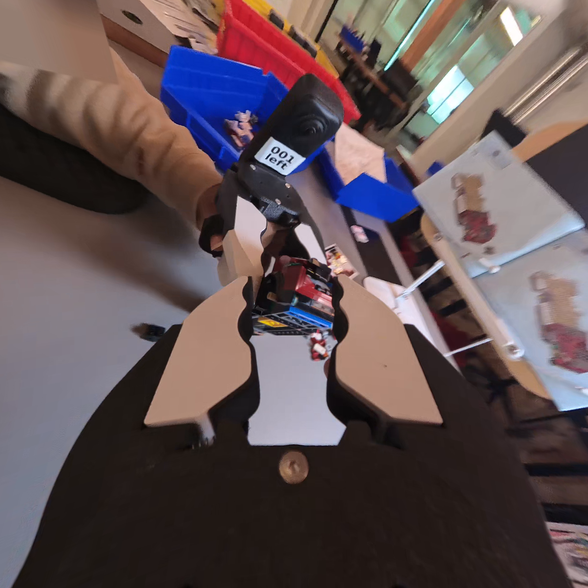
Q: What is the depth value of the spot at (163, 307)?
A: 26.5 centimeters
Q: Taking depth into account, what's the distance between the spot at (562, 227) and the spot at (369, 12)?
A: 710.4 centimeters
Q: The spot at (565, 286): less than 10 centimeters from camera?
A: No
